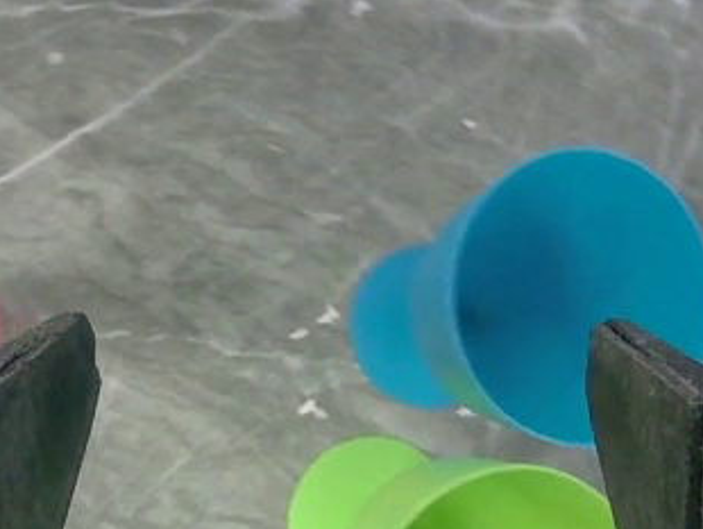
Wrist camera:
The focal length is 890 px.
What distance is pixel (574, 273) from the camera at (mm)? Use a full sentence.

The camera sees pixel (574, 273) at a depth of 311 mm.

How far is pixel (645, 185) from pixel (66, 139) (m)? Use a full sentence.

Measured in 3D, the distance from pixel (645, 185) to pixel (66, 139) is 0.246 m.

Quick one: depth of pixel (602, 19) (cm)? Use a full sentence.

The range from the camera to pixel (602, 19) is 44.6 cm.

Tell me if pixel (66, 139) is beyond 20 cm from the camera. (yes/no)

Yes.

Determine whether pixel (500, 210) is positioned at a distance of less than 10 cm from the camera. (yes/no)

No.

